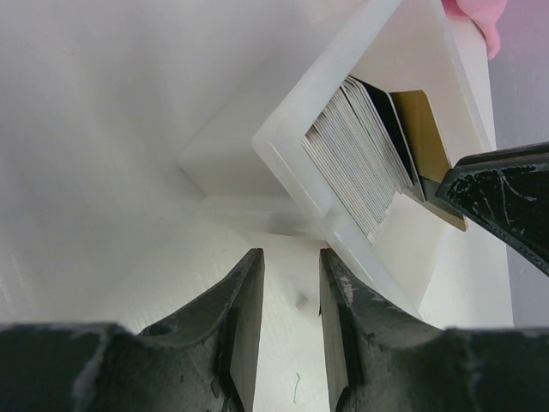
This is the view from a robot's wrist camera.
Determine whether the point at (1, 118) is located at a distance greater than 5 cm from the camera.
yes
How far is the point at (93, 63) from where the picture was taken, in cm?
That's 13.8 cm.
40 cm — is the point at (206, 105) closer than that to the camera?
yes
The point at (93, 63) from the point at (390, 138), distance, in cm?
Approximately 11.5 cm.
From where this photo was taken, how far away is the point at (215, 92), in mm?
I'd say 171 mm.
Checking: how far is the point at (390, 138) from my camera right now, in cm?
Estimated at 14.5 cm.
